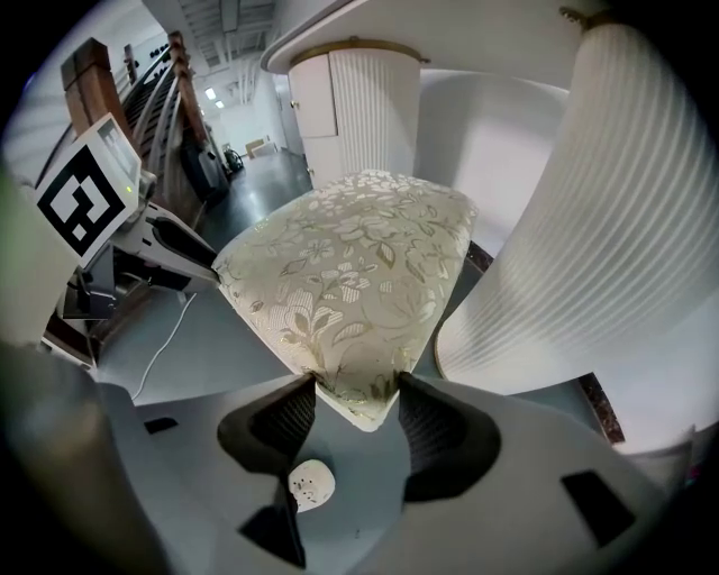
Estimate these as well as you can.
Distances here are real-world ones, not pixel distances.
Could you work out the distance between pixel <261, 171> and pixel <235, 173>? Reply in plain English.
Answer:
About 20.7 inches apart.
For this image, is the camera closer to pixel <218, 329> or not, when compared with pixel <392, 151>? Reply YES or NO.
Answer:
YES
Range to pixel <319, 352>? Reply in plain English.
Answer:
It's 3.9 inches away.
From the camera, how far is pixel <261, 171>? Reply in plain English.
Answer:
Estimated at 72.2 inches.
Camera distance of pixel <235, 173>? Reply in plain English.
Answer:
I'd estimate 74.4 inches.
